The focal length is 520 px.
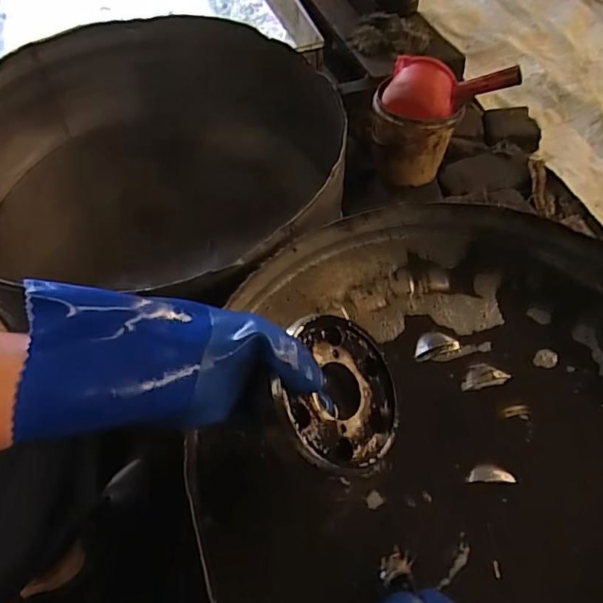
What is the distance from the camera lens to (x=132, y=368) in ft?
1.151

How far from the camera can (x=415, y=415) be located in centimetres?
53.5

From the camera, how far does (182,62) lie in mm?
933

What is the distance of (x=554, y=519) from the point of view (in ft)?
1.587

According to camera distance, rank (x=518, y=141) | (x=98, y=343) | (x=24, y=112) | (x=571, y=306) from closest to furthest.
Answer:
(x=98, y=343)
(x=571, y=306)
(x=24, y=112)
(x=518, y=141)

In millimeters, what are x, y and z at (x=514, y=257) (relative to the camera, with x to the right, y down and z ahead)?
(267, -55, 652)

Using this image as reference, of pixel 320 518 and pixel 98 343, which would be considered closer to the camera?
pixel 98 343

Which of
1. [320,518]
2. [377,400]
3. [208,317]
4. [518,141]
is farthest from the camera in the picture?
[518,141]

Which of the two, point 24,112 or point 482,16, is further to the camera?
point 482,16

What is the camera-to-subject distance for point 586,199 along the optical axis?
3.717 ft

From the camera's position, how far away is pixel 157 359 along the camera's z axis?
35.4cm

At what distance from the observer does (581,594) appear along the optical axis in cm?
45.4

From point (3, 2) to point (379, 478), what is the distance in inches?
65.10

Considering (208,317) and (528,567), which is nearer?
(208,317)

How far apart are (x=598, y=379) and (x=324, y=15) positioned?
1.211 m

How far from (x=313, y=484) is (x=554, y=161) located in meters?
1.057

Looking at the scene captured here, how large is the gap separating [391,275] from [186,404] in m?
0.358

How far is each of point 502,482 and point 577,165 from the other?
997 mm

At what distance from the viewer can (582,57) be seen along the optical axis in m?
1.454

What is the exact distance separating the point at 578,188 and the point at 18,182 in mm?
1141

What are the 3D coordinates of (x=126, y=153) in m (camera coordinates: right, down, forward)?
(-0.340, -0.288, 1.009)

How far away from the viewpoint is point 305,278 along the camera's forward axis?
0.655 meters

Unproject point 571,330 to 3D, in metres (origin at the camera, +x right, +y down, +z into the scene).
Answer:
(0.311, 0.033, 0.601)
